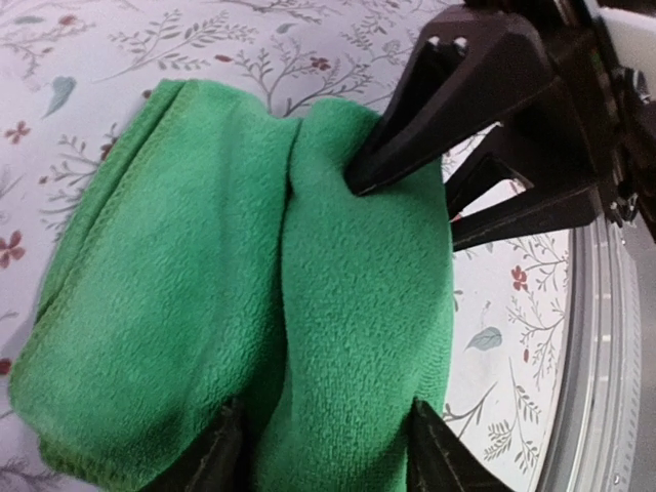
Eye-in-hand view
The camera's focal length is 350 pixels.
**Determine whether point (531, 66) or point (40, 260) is closer to the camera. Use a full sentence.**
From the camera's viewpoint, the closer of point (531, 66) and point (40, 260) is point (531, 66).

**Does the camera see point (145, 147) at a greater distance than point (141, 32)?**
No

**Taking depth into account, what's the distance between point (40, 260) and point (361, 182), in centimeters? Use a full sentence.**
The distance from point (40, 260) to point (361, 182) is 11.6 cm.

**What's the distance from my viewpoint to point (119, 347), in centimeters? Use a full sentence.**
Looking through the camera, point (119, 347) is about 9.1 cm away.

**What's the depth of point (409, 279) in this frame, in centimeters? Use a full sentence.**
The z-distance from the camera to point (409, 279) is 10.1 cm.

**Straight-line distance, point (531, 66) to point (409, 279), in centimeters? Use a full sentence.**
In the real scene, point (531, 66) and point (409, 279) are separated by 7.1 cm, point to point.

**What's the depth of point (361, 182) in this frame, in centimeters? Use a full sentence.**
The camera sees point (361, 182) at a depth of 11.1 cm.

